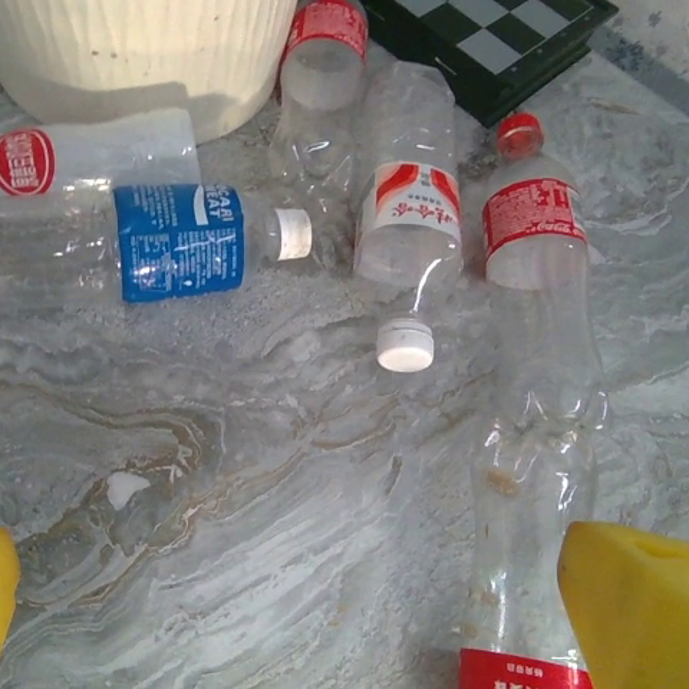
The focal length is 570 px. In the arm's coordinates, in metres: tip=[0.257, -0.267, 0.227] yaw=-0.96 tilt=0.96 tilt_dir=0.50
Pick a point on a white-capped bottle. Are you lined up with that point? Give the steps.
White-capped bottle: pixel (408, 228)
Going straight down, the gripper lands at: (220, 622)
Error right in the picture ≈ 0.094 m
Error up in the picture ≈ 0.201 m
Picture right, in the arm's axes = (cos(yaw), sin(yaw)) = (cos(-0.96), sin(-0.96)) = (0.574, -0.819)
Picture up, in the arm's axes = (-sin(yaw), cos(yaw)) = (0.819, 0.574)
Move = error right × picture right + error up × picture up = 0.094 × (0.574, -0.819) + 0.201 × (0.819, 0.574) = (0.219, 0.038) m
Target = tip + move = (0.257, -0.267) + (0.219, 0.038) = (0.476, -0.229) m
Distance to move = √(0.219² + 0.038²) = 0.222 m
Lined up (within 0.02 m)? 0.222 ≥ 0.02, so no
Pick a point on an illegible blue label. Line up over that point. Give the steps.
Illegible blue label: pixel (178, 230)
Going straight down, the gripper lands at: (220, 622)
Error right in the picture ≈ -0.035 m
Error up in the picture ≈ 0.186 m
Picture right, in the arm's axes = (cos(yaw), sin(yaw)) = (cos(-0.96), sin(-0.96)) = (0.574, -0.819)
Picture up, in the arm's axes = (-sin(yaw), cos(yaw)) = (0.819, 0.574)
Move = error right × picture right + error up × picture up = -0.035 × (0.574, -0.819) + 0.186 × (0.819, 0.574) = (0.132, 0.135) m
Target = tip + move = (0.257, -0.267) + (0.132, 0.135) = (0.389, -0.132) m
Distance to move = √(0.132² + 0.135²) = 0.189 m
Lined up before moving (within 0.02 m)? 0.189 ≥ 0.02, so no
